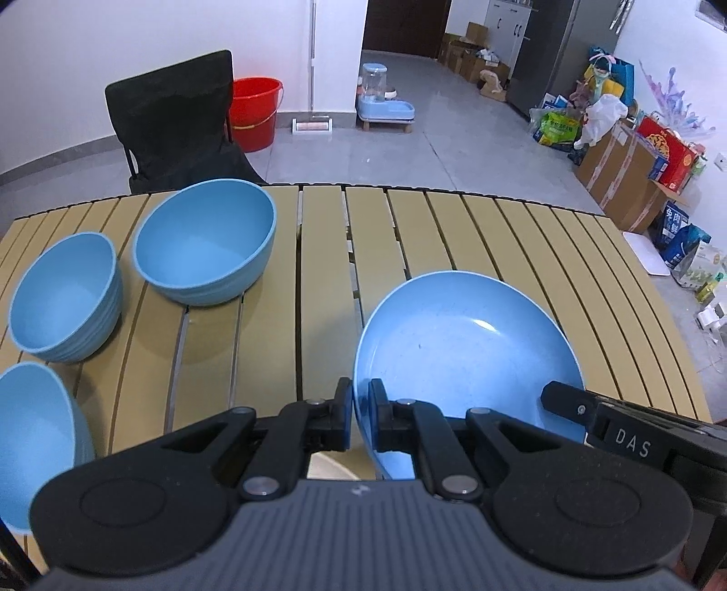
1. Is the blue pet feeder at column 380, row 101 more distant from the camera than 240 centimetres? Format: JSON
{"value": false}
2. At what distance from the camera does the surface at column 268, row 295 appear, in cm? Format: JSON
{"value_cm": 33.1}
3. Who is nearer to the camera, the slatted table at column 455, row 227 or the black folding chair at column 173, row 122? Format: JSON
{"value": "slatted table"}
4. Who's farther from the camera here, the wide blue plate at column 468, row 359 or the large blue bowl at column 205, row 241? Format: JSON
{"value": "large blue bowl"}
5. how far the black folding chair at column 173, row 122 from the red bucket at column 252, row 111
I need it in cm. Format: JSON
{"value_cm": 56.4}
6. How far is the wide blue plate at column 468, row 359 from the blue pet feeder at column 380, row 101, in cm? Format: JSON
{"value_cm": 169.0}
